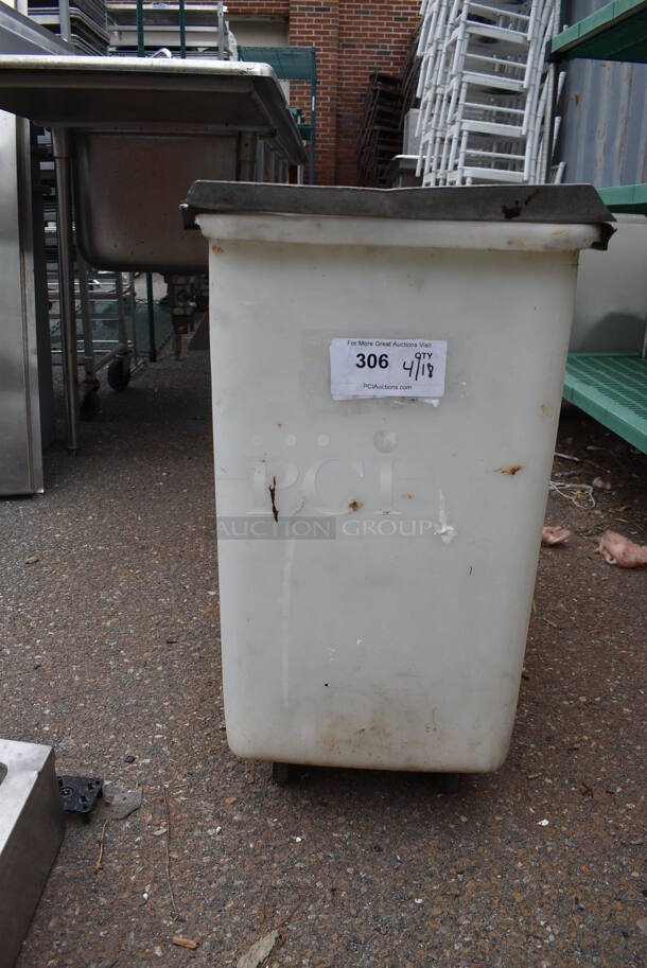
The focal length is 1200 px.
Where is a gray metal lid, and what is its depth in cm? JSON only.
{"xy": [404, 204], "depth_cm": 124.5}
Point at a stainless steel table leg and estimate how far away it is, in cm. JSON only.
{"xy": [68, 281], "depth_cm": 237.2}
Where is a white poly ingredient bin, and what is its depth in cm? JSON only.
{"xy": [383, 458], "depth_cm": 132.1}
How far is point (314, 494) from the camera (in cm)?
133.0
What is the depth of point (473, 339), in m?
1.290
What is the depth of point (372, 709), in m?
1.393
